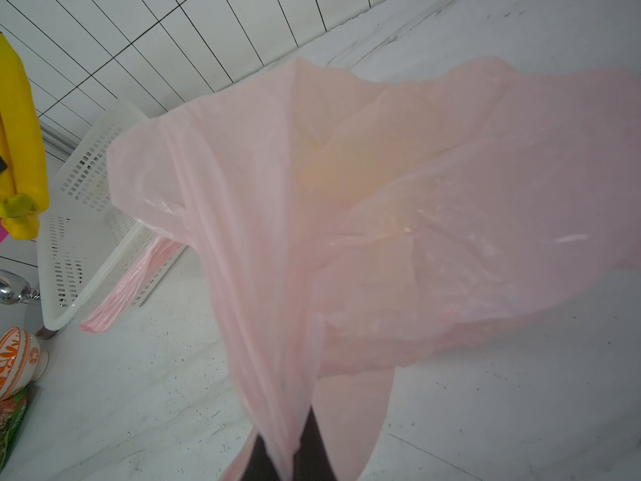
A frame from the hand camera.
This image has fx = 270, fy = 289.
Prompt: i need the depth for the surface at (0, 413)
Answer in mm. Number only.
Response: 383

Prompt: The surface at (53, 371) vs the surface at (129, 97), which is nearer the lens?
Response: surface at (53, 371)

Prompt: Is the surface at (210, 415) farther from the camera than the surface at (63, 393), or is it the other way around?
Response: surface at (63, 393)

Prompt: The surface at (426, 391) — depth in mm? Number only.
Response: 226

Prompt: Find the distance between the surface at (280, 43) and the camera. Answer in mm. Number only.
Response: 495

